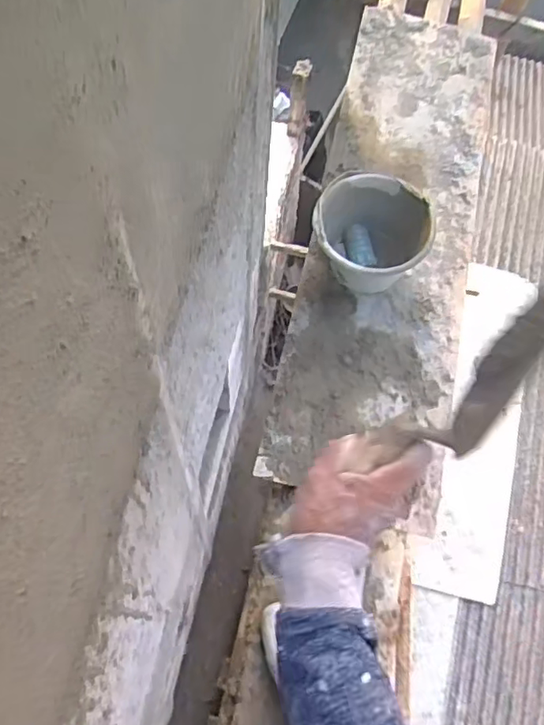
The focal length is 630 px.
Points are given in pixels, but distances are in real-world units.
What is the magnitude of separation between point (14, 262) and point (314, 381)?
805 mm

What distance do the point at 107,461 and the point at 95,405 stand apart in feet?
0.648

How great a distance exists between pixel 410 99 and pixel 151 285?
0.885 meters

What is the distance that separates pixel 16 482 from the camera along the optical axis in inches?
30.72

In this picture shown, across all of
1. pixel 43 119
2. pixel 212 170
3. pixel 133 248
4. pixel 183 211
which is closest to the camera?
pixel 43 119

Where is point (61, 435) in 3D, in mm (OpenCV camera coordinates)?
(-304, 105, 905)

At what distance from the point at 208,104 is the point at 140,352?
1.886 ft

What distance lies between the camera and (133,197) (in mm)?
997

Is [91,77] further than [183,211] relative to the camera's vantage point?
No

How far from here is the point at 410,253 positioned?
1.351 metres

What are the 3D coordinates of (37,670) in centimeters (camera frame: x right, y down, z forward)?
(-38.5, 50.6, 103.4)

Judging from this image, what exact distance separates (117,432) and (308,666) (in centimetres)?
84.8

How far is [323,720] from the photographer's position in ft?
1.315

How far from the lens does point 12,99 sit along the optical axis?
1.915 feet

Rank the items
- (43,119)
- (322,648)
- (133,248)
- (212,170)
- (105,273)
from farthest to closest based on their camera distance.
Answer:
1. (212,170)
2. (133,248)
3. (105,273)
4. (43,119)
5. (322,648)

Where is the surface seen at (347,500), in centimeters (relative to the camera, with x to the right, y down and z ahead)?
(5.5, 10.0, 45.7)

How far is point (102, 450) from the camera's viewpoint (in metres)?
1.129

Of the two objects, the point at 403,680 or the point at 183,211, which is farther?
the point at 403,680

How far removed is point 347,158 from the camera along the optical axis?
155.7 cm

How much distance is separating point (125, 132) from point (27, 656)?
80.3 centimetres

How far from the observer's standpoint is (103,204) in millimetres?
872

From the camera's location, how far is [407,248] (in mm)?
1359

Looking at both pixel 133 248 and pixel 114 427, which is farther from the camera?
pixel 114 427
